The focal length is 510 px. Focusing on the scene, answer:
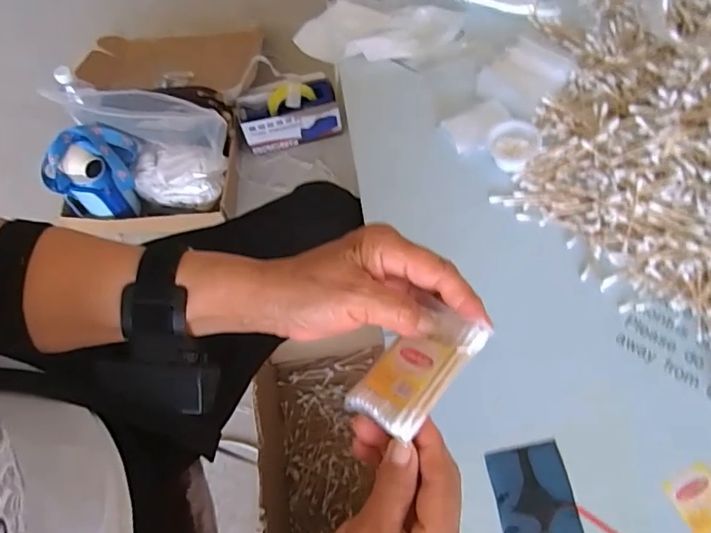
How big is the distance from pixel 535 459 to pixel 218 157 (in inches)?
30.59

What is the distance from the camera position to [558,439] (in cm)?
41.0

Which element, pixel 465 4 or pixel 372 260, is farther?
pixel 465 4

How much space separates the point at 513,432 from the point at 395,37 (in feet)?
1.493

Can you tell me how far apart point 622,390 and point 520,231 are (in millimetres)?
170

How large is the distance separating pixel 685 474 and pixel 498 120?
0.361m

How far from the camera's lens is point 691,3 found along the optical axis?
54.7 cm

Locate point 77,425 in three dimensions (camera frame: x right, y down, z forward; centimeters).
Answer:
(-17.4, 10.0, 33.2)

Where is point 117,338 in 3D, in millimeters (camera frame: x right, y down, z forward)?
(-144, 43, 318)

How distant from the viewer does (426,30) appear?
619mm

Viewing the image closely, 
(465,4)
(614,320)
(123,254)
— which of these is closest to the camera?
(123,254)

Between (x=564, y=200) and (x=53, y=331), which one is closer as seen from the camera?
(x=53, y=331)

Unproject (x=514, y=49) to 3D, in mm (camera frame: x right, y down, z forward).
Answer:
(184, -249, 584)

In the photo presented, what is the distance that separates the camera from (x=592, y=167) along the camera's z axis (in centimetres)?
49.9

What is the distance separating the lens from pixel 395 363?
0.307m

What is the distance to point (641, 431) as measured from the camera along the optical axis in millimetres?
404

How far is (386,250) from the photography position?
29.6cm

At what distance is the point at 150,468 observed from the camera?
1.403 ft

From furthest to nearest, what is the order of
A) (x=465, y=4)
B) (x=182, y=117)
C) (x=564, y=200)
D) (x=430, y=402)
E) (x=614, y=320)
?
(x=182, y=117) > (x=465, y=4) > (x=564, y=200) > (x=614, y=320) > (x=430, y=402)

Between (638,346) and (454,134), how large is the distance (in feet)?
0.896

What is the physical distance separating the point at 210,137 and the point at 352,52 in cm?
39.6

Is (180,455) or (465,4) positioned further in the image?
(465,4)

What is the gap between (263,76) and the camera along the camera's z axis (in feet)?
3.924
